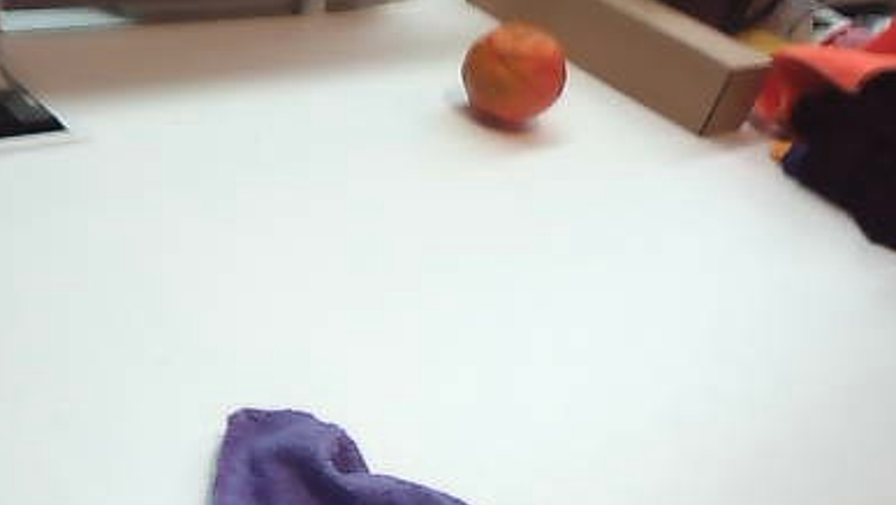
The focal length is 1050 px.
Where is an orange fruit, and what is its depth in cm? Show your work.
Position in the image: (517, 63)
Endpoints: (464, 72), (566, 72)
Apparent span = 566 - 464 = 102 px
Physical span ≈ 8.0 cm
Depth = focal length * physical span / apparent span = 1050 * 8.0 / 102 = 82.4 cm
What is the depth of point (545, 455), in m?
0.513
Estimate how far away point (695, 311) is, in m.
0.665
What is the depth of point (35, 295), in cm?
53.3
